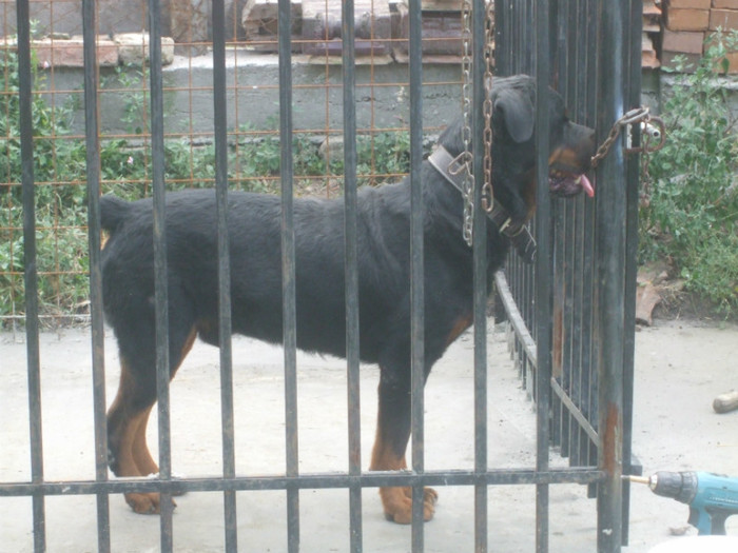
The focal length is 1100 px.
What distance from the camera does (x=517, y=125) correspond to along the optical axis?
3852mm

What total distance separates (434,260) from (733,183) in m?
3.63

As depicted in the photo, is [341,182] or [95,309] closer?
[95,309]

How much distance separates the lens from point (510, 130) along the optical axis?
3.86 metres

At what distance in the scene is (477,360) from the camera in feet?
11.1

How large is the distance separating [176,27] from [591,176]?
19.0ft

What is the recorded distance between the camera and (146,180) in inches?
271

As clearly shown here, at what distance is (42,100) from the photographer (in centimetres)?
780

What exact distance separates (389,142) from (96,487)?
4.78 meters

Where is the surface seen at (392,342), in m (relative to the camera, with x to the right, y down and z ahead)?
(0.09, 0.25, 4.12)

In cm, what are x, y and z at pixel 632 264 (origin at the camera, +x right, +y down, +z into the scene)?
(87, -4, 362)

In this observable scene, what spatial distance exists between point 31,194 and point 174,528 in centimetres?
149

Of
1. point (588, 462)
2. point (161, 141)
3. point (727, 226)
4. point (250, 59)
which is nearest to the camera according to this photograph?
point (161, 141)

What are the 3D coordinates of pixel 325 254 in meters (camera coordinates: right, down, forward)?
(-0.17, -0.08, 4.17)

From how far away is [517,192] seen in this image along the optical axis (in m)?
4.13

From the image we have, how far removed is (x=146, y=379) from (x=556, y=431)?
72.0 inches

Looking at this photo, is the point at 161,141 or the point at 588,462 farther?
the point at 588,462

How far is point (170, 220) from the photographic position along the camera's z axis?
13.6 feet

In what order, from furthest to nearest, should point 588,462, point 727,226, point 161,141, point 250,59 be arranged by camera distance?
point 250,59 → point 727,226 → point 588,462 → point 161,141

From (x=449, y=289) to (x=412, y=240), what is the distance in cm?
78

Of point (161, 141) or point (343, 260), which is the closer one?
point (161, 141)

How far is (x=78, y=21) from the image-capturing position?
9.01 metres

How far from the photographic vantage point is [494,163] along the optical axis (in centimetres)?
406
